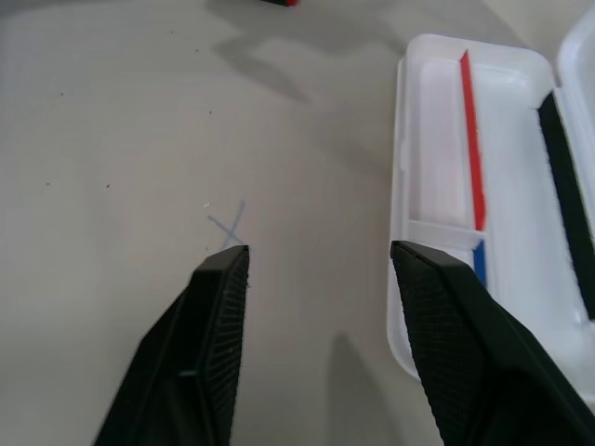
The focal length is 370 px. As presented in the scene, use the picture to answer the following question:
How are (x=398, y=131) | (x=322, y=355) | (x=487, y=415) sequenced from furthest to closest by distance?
(x=398, y=131)
(x=322, y=355)
(x=487, y=415)

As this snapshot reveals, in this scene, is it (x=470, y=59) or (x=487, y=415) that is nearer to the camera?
(x=487, y=415)

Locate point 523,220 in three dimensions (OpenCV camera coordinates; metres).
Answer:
(0.115, -0.001, 0.181)

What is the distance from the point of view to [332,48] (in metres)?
0.236

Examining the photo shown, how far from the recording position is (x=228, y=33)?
24.0 cm

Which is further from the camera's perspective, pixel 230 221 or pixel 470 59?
pixel 470 59

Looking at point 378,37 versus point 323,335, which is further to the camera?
point 378,37

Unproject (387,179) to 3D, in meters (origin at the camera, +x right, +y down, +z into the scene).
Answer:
(0.048, -0.022, 0.187)

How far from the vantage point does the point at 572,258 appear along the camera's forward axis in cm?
17.1

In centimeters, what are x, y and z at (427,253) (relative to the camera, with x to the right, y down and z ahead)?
(3.2, 0.7, 8.6)

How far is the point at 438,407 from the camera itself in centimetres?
7.3

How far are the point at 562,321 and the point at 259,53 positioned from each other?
0.218 meters

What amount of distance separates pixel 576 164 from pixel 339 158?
120 millimetres

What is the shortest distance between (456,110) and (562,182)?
0.227 ft

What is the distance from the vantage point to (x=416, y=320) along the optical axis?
0.084m

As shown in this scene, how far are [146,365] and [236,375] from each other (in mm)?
23

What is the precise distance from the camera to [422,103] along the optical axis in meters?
0.215

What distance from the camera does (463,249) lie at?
6.86 inches

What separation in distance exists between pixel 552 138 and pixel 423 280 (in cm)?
18.0

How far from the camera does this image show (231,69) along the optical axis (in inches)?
8.77

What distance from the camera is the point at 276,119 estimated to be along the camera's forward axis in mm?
203

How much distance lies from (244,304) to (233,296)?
1.4 centimetres

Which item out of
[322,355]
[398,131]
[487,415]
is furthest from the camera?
[398,131]
